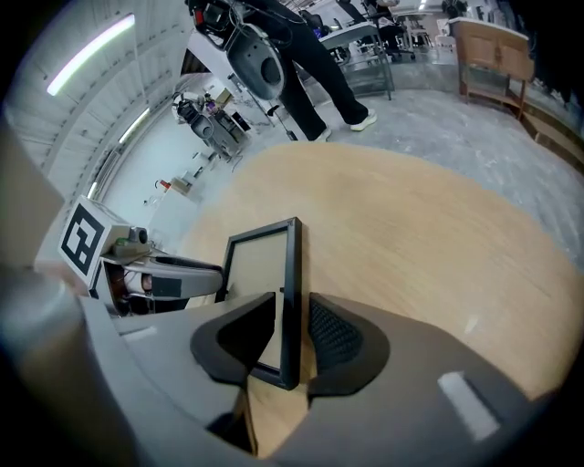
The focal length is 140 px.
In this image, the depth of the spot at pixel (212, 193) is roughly 2028mm.
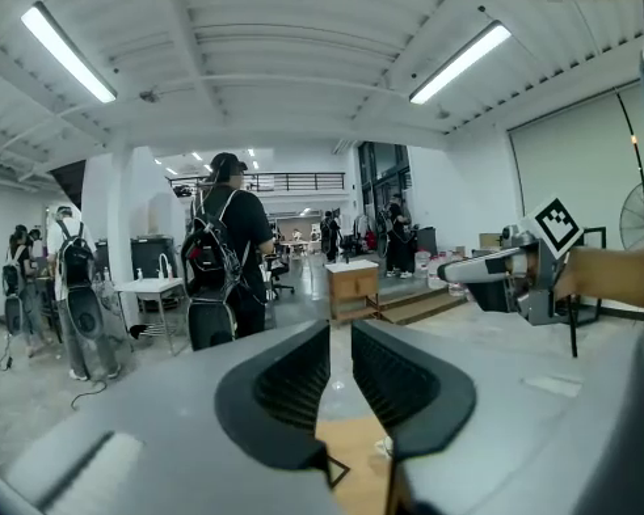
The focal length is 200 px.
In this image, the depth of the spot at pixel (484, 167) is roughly 2376mm.
